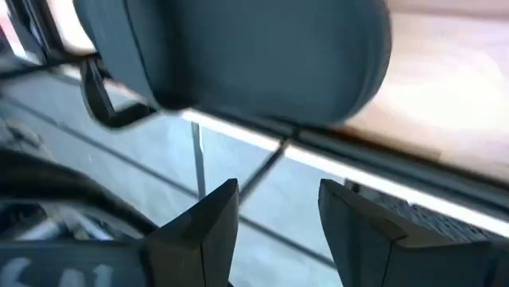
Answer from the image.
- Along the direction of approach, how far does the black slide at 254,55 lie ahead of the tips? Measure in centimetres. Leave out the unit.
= 4.6
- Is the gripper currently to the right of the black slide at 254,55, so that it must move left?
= yep
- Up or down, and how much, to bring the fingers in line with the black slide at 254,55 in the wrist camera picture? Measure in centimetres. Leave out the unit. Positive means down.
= -5.4
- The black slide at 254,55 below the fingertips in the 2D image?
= nope
